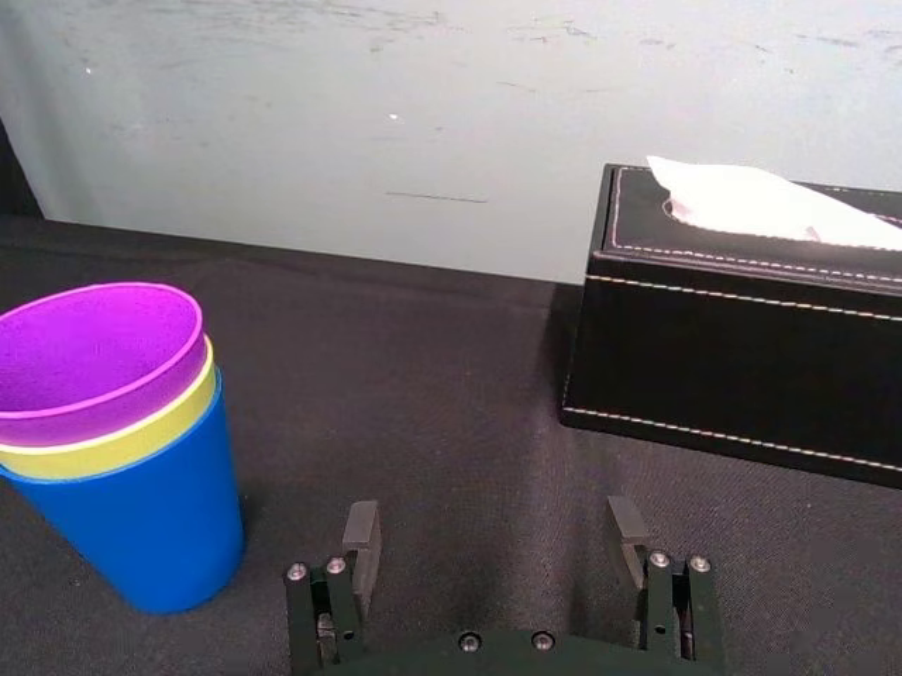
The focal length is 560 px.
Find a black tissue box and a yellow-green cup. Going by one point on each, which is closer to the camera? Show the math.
Black tissue box: at (740, 361), depth ≈ 23.4 cm
Yellow-green cup: at (106, 445), depth ≈ 13.9 cm
Compare the depths: 13.9 < 23.4
Closer to the camera: yellow-green cup
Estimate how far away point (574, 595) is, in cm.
20.6
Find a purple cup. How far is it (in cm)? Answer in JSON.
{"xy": [96, 349], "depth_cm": 18.2}
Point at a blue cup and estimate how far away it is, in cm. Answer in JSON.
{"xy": [134, 517], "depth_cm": 15.6}
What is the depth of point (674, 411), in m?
0.257
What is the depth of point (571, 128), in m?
0.580
